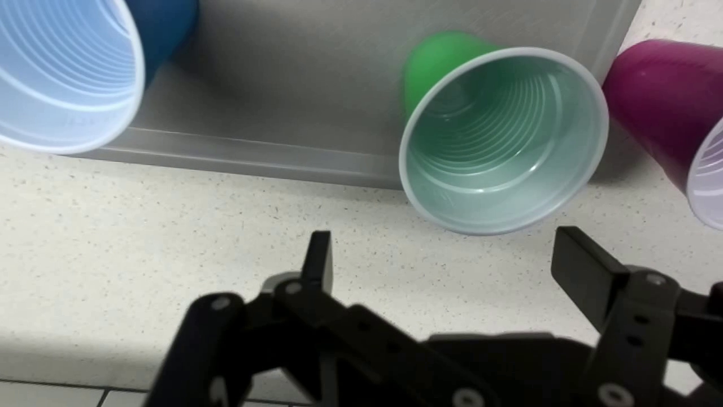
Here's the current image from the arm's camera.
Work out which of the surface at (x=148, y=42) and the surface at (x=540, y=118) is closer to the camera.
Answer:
The surface at (x=148, y=42).
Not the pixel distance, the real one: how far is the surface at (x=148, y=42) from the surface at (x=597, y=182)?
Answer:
It's about 33.4 cm.
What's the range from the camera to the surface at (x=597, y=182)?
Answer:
Depth: 34.1 cm.
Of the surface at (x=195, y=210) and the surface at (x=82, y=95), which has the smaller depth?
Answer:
That's the surface at (x=82, y=95).
